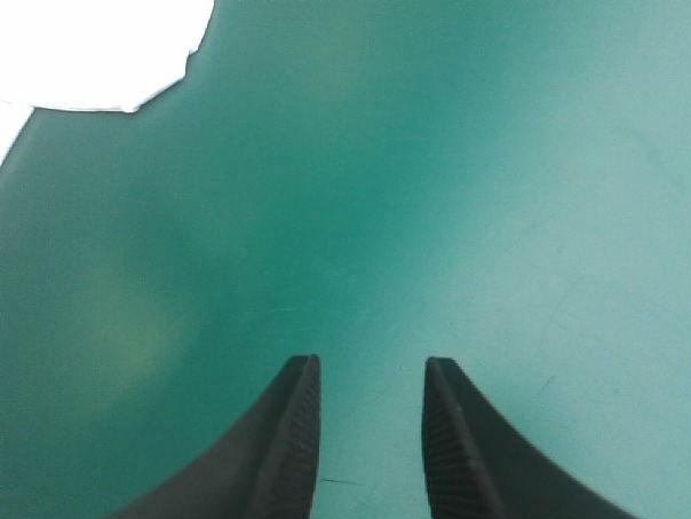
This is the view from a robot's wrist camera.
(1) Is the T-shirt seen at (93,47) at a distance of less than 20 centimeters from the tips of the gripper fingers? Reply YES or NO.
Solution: NO
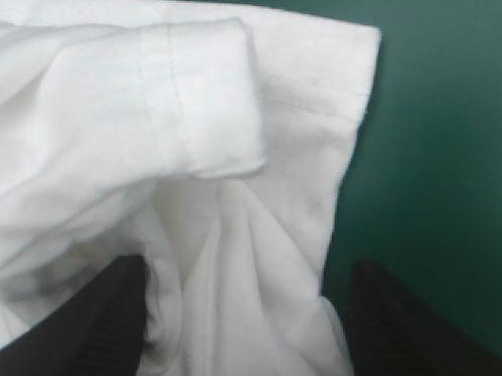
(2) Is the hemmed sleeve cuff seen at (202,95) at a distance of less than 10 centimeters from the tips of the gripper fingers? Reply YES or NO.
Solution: YES
